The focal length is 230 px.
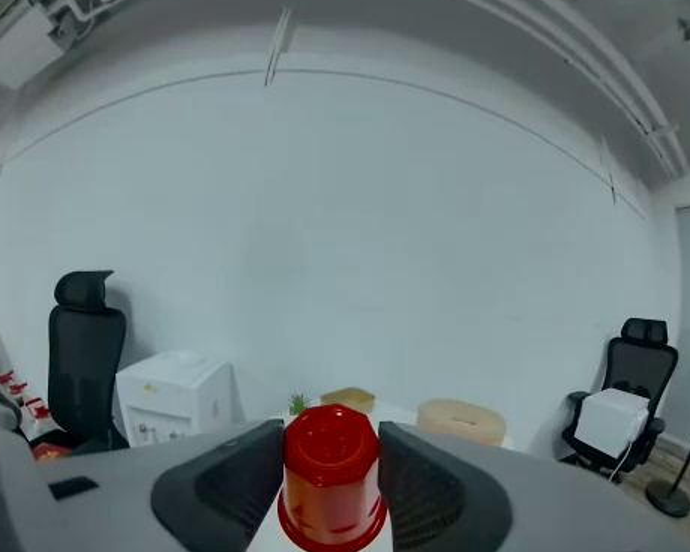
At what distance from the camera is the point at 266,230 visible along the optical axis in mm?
852

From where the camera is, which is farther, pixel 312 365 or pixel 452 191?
pixel 452 191

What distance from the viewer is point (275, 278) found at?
2.757ft

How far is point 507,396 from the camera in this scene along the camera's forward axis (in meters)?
0.92

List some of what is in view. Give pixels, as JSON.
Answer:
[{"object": "red cup", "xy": [335, 479]}]

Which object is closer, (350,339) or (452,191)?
(350,339)

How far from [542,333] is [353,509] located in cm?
138.9

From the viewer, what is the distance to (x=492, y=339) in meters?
0.93

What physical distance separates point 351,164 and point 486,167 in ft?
2.24

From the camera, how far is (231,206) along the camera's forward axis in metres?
0.84

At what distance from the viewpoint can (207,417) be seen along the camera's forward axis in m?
0.55

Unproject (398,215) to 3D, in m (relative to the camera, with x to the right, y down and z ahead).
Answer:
(0.217, -0.251, 0.920)

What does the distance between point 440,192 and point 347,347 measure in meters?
0.77

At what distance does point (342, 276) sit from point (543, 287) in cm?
107.0

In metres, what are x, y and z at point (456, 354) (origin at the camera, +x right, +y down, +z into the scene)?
(0.495, 0.334, 0.899)

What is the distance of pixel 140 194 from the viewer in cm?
80.1

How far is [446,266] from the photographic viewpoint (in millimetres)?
926
